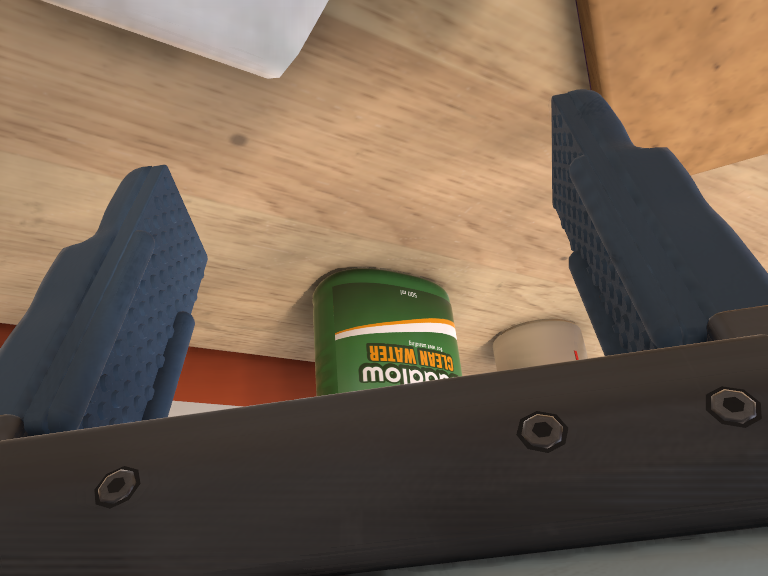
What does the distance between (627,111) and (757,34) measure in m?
0.041

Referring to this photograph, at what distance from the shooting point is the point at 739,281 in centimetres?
8.5

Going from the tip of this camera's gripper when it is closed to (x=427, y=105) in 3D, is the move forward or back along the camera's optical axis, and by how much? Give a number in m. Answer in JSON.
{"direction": "forward", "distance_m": 0.090}

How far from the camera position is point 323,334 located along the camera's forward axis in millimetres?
332

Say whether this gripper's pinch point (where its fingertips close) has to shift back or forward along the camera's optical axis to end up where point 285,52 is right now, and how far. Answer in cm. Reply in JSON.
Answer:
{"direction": "forward", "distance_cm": 3.1}

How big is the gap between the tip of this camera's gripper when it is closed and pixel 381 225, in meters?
0.159

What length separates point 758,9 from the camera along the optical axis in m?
0.177

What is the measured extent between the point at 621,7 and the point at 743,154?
0.097 m

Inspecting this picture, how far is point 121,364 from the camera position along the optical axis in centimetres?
11.3

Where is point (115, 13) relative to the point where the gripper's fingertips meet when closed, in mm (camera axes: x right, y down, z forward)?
(-67, -48, 19)

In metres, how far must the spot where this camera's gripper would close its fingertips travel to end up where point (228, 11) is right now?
0.063

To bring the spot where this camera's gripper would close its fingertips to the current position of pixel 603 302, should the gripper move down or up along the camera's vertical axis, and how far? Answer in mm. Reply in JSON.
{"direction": "down", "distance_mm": 28}

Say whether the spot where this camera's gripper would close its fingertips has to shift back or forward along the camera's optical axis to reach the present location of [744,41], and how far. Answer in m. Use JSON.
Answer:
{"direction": "forward", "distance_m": 0.036}

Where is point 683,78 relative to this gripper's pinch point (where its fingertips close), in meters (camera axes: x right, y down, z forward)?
(0.097, -0.040, 0.047)

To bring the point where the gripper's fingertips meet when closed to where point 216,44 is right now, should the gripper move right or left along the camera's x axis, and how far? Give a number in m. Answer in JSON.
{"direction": "left", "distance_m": 0.043}

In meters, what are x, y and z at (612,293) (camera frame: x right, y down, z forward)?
(0.040, 0.001, 0.112)

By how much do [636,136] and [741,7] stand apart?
5.3 centimetres

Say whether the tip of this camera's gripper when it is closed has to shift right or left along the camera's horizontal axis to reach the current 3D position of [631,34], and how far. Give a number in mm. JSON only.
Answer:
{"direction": "right", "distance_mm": 75}

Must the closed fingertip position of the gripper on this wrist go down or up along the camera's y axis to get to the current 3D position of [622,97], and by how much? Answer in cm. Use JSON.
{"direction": "up", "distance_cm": 3.6}

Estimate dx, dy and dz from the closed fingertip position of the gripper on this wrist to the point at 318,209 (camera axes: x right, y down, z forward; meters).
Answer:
(-0.026, -0.011, 0.143)
